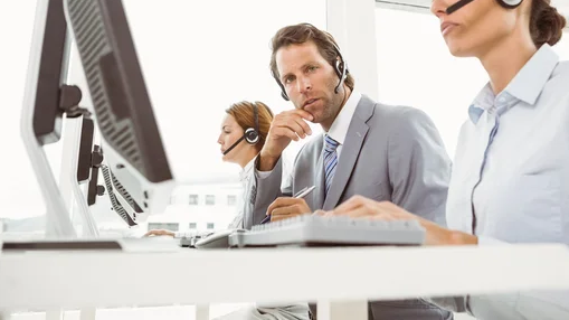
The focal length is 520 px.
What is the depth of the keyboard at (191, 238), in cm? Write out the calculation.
Edge pixels: (174, 235), (213, 233)
Physical span ≈ 10.2 cm
Apparent span = √((213 - 174)² + (235 - 233)²) = 39 px
Distance = focal length × physical span / apparent span = 520 × 10.2 / 39 = 136.0 cm
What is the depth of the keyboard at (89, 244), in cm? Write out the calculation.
Edge pixels: (1, 244), (179, 245)
Physical span ≈ 17.8 cm
Apparent span = √((179 - 1)² + (245 - 244)²) = 178 px
Distance = focal length × physical span / apparent span = 520 × 17.8 / 178 = 52.0 cm
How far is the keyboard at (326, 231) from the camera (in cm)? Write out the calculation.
Edge pixels: (230, 236), (425, 234)
Physical span ≈ 19.6 cm
Apparent span = √((425 - 230)² + (236 - 234)²) = 195 px
Distance = focal length × physical span / apparent span = 520 × 19.6 / 195 = 52.3 cm
